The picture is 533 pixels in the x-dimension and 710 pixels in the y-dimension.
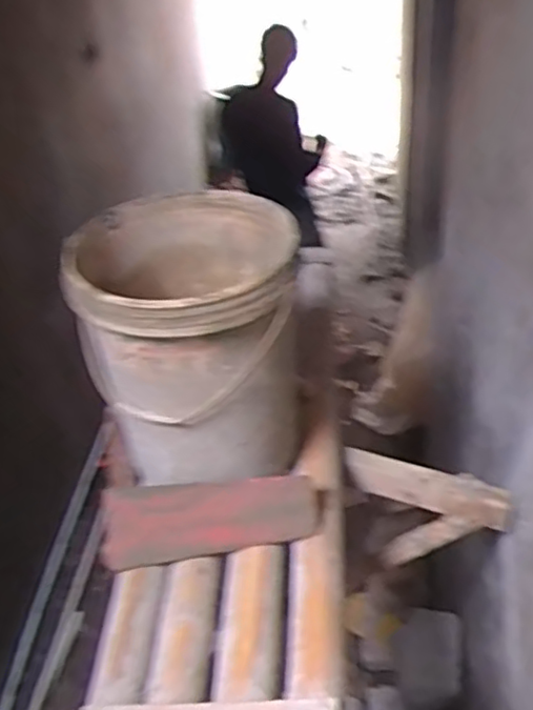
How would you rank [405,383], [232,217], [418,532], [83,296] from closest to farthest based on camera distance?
[83,296]
[232,217]
[418,532]
[405,383]

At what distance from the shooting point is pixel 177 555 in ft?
3.163

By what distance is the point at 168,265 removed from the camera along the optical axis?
1014 millimetres

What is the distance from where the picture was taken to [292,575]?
929 mm

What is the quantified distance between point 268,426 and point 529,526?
1.391ft

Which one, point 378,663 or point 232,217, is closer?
point 232,217

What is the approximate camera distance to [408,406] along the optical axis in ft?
9.127

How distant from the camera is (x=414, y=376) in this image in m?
2.762

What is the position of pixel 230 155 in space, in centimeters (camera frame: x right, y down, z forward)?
(-13.2, -73.5, 253.6)

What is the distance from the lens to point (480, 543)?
1.689 m

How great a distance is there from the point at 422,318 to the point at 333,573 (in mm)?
1879

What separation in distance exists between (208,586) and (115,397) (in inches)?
11.29

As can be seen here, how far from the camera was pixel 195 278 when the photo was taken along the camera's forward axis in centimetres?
103.1

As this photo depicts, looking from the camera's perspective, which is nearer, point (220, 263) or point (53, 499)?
point (220, 263)

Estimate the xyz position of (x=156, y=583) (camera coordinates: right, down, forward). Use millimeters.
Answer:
(-151, 312, 932)

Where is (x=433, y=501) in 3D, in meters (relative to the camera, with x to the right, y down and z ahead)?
(0.271, 0.237, 1.104)

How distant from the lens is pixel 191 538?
97.1 cm

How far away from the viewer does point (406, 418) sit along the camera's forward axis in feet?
9.120

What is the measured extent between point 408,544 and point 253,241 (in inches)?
22.29

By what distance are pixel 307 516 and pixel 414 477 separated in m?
0.255

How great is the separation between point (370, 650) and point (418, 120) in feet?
6.508

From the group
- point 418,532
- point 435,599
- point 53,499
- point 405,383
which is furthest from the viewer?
point 405,383

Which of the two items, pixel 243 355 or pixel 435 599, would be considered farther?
pixel 435 599
